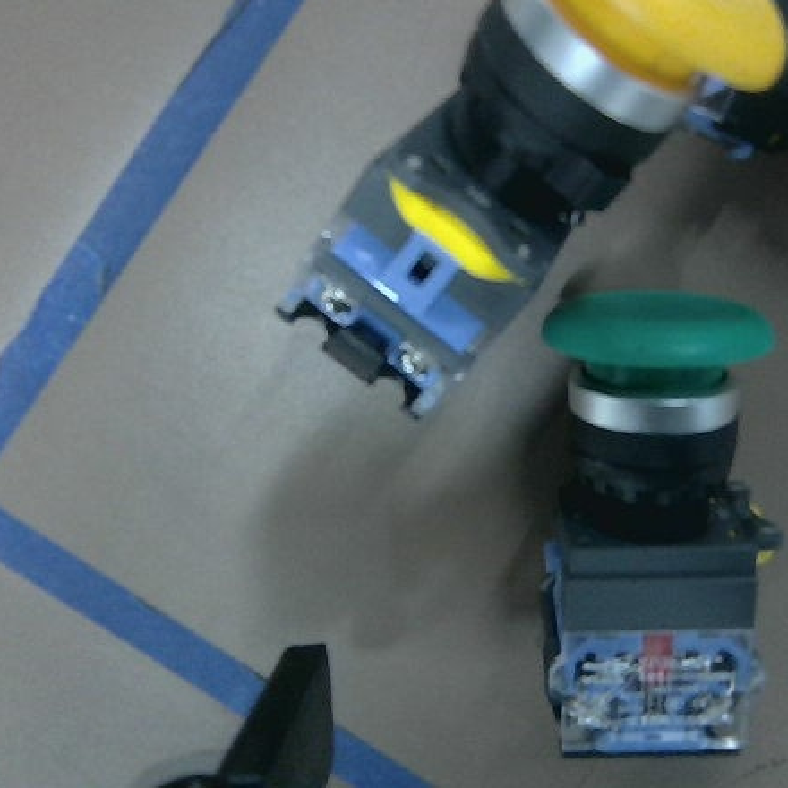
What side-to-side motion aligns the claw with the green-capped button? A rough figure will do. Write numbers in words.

seven millimetres to the right

